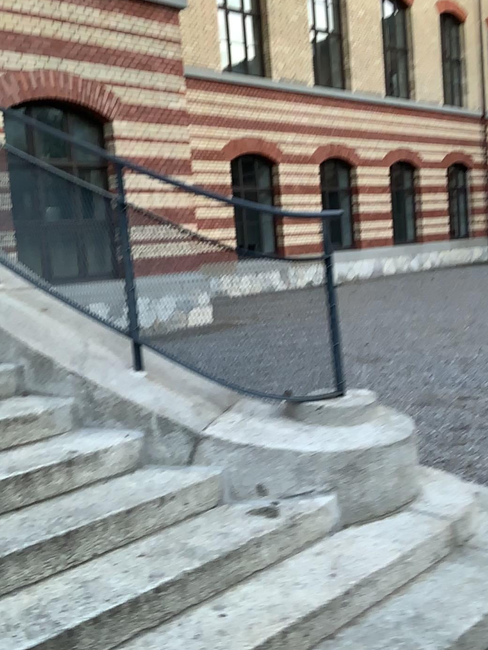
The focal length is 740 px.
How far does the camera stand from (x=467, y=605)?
8.67 feet

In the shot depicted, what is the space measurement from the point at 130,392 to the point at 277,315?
0.74 meters

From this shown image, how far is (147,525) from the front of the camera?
9.13 ft

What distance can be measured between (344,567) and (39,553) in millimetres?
1060

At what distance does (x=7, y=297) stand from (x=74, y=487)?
130cm

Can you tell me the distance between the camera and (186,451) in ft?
10.3

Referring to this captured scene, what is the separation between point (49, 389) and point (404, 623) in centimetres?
179

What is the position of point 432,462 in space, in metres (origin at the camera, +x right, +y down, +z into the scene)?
(1.15, 0.84, 4.54)

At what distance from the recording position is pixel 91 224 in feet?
11.9

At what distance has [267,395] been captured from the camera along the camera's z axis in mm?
3456

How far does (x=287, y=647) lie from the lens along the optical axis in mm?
2433

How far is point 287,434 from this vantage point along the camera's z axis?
3156 mm

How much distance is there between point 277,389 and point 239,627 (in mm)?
1241

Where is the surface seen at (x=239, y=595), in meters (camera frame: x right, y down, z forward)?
(-0.02, 0.91, 2.54)

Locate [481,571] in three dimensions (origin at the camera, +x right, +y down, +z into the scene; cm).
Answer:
(92, 95, 289)

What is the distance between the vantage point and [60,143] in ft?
12.1

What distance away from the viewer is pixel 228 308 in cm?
340
